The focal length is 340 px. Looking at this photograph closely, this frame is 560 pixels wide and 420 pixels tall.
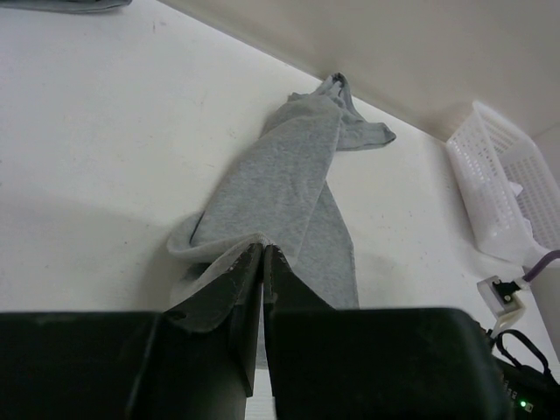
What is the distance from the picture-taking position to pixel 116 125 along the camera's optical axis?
38.4 cm

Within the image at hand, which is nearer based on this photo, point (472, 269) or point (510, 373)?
point (510, 373)

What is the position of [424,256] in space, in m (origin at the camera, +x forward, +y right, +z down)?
(0.561, 0.250, 0.069)

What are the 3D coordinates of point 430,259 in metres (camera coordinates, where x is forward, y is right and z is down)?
(0.564, 0.260, 0.074)

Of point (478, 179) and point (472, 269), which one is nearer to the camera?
point (472, 269)

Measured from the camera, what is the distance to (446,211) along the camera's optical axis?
65.8 cm

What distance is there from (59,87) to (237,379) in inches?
16.16

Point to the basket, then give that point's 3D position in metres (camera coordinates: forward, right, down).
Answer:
(499, 184), at (0.618, 0.413, -0.056)

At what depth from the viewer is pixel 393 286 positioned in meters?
0.493

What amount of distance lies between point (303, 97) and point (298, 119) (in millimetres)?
87

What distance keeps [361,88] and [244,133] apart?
0.332m

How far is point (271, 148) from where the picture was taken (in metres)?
0.466

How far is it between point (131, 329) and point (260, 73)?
573mm

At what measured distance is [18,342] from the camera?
0.104ft

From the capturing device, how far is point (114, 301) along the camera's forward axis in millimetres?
305

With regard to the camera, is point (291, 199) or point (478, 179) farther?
point (478, 179)

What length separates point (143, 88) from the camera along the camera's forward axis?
423 mm

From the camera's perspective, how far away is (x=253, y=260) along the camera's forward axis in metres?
0.122
